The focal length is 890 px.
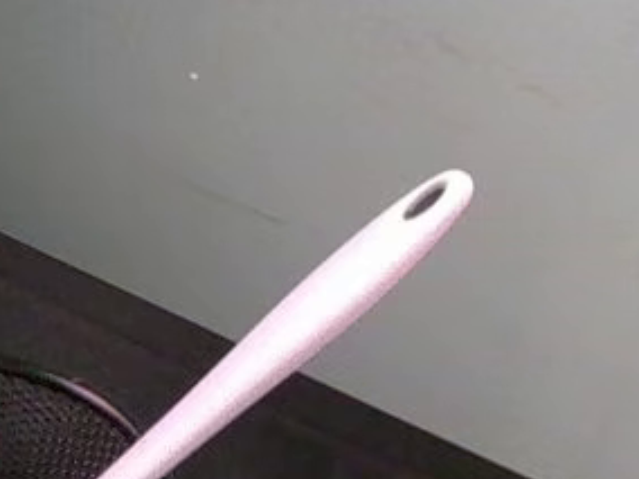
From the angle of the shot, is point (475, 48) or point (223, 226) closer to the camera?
point (475, 48)

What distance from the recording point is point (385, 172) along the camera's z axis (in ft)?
2.354

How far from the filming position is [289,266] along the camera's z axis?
0.768 meters

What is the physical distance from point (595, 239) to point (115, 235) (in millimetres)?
419

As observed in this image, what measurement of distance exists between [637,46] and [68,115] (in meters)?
0.473

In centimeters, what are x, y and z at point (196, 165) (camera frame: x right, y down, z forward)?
(-10.5, -6.3, 76.9)

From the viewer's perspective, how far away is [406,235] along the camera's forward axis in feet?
0.599

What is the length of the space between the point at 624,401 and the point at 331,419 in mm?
382

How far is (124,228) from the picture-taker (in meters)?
0.809

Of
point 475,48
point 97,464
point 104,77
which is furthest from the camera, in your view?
point 104,77

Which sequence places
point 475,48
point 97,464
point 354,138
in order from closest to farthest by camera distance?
1. point 97,464
2. point 475,48
3. point 354,138

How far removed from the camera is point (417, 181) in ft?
2.333

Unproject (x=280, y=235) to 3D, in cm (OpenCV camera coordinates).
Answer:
(-3.4, -0.3, 76.3)

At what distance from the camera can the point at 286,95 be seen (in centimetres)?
72.6

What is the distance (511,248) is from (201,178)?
0.269 meters

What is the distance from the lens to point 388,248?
0.183 m

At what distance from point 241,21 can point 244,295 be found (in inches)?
9.21

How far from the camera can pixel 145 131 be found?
30.51 inches

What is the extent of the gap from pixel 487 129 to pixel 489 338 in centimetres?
17.3

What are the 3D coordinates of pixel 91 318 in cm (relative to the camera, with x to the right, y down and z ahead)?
(-11.1, 3.9, 43.1)

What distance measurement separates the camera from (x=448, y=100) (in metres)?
0.686

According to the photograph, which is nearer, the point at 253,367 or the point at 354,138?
the point at 253,367

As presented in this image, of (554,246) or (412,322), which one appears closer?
(554,246)
